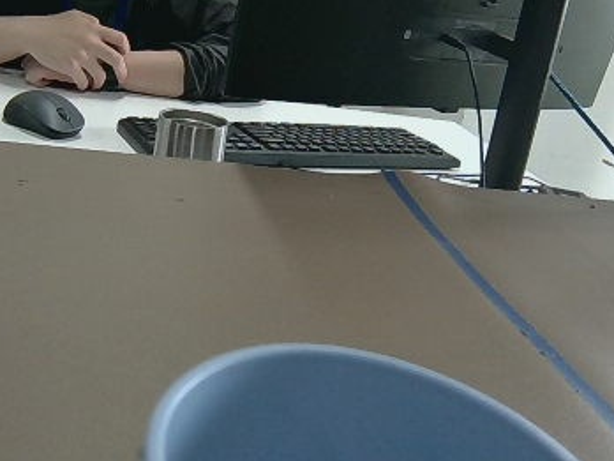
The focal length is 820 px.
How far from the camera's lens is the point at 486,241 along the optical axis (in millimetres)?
570

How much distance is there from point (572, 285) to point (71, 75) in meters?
0.837

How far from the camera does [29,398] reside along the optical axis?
311mm

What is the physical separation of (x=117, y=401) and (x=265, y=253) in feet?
0.581

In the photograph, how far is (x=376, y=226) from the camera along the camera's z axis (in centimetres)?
55.7

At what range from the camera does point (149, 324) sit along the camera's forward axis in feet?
1.244

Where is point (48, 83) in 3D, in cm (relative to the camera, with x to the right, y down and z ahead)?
(-37.4, -21.2, 116.6)

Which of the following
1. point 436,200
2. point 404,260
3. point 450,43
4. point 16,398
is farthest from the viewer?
point 450,43

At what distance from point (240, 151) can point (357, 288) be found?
53.6cm

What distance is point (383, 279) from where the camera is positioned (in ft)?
1.564

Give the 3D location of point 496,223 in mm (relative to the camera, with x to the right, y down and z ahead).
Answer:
(141, -5, 612)

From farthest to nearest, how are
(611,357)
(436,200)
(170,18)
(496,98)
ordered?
(170,18), (496,98), (436,200), (611,357)

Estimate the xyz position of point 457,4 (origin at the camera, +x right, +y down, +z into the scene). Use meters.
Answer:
(0.144, -0.216, 0.776)

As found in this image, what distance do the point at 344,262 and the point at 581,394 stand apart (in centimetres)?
15.6

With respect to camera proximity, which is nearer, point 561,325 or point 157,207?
point 561,325

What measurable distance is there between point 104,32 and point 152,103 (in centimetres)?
12.3

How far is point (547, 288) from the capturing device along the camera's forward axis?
1.678ft

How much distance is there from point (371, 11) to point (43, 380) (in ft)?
1.650

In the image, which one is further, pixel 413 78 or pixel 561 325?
pixel 413 78

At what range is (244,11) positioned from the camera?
2.176 feet

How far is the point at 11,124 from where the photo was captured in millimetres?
959

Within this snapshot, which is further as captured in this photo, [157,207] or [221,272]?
[157,207]

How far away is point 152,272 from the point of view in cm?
42.8
